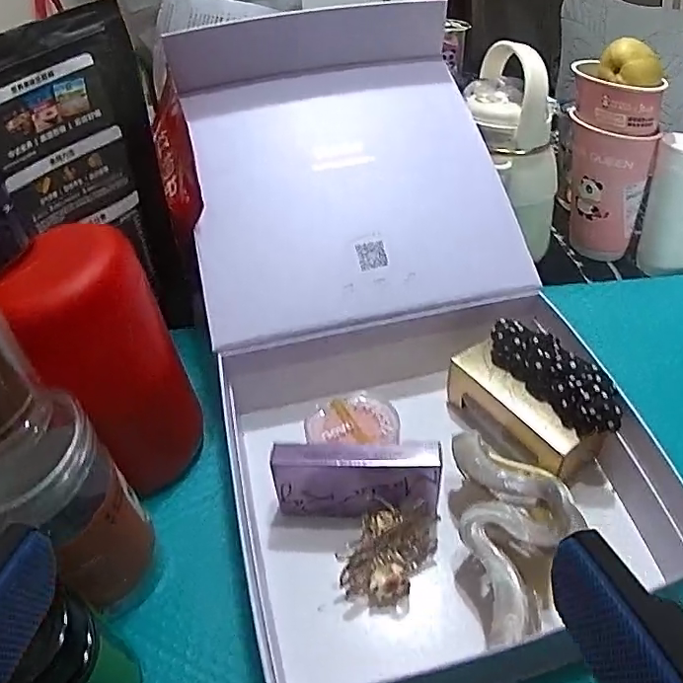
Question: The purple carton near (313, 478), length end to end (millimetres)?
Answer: 88 millimetres

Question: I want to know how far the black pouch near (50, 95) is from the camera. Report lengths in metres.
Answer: 0.338 metres

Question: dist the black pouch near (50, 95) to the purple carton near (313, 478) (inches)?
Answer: 11.2 inches

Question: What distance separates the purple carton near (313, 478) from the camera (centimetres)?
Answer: 31.5 centimetres

